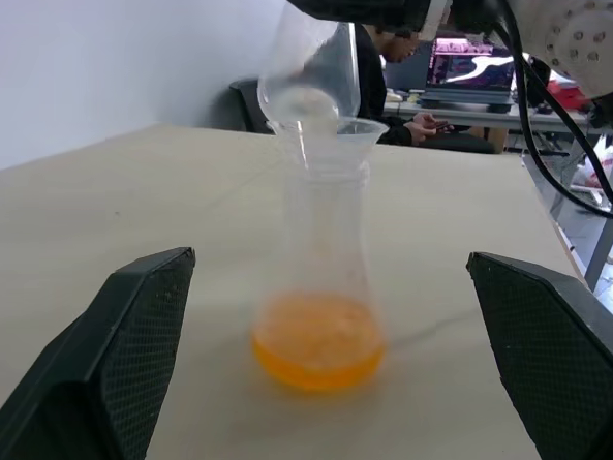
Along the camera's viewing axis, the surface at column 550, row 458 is 3 inches out.
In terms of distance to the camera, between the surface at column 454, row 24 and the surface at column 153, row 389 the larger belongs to the surface at column 454, row 24.
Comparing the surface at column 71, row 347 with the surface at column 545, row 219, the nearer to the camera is the surface at column 71, row 347.
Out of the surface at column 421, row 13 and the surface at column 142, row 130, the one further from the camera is the surface at column 142, row 130.
